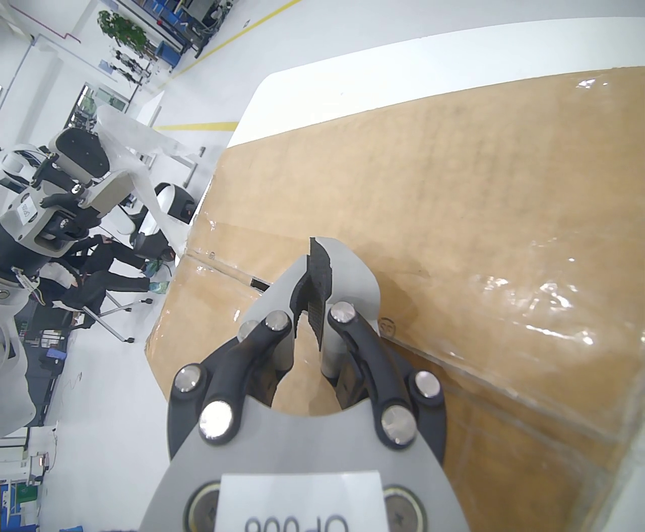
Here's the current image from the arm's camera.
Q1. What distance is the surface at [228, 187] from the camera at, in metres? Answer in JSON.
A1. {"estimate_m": 0.227}

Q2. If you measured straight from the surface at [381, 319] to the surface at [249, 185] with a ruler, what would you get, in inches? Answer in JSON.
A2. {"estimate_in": 6.1}

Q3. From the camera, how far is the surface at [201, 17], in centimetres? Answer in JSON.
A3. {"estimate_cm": 380.3}

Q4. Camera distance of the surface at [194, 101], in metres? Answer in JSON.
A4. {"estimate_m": 3.283}

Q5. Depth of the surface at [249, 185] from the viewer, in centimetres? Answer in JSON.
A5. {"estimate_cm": 20.2}

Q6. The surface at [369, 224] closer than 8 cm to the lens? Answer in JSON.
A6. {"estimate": false}

